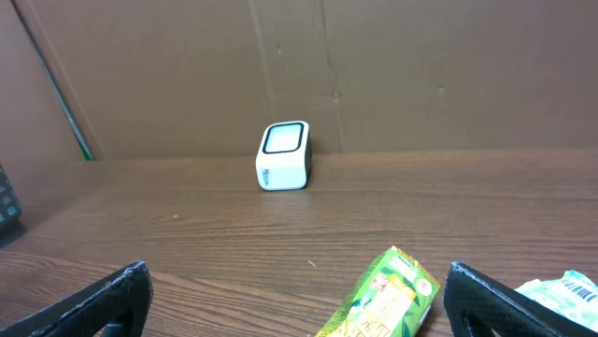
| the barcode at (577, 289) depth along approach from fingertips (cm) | 11.4 |
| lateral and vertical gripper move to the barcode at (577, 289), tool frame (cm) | 23.1 to the right, 12.3 down |
